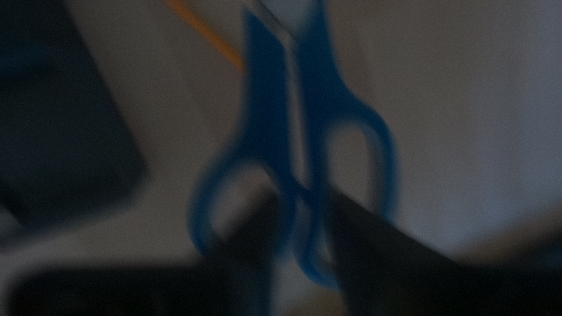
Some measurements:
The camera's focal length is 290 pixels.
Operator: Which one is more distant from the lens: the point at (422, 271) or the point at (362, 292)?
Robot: the point at (362, 292)
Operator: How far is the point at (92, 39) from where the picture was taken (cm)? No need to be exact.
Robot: 20 cm
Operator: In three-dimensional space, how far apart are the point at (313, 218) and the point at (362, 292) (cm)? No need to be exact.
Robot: 4 cm
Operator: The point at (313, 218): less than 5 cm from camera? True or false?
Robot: false
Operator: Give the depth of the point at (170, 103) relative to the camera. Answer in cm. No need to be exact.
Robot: 22 cm
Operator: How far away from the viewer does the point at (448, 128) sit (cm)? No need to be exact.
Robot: 28 cm
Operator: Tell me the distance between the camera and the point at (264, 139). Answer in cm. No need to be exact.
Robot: 9 cm
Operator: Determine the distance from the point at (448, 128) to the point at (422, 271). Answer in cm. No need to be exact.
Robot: 28 cm
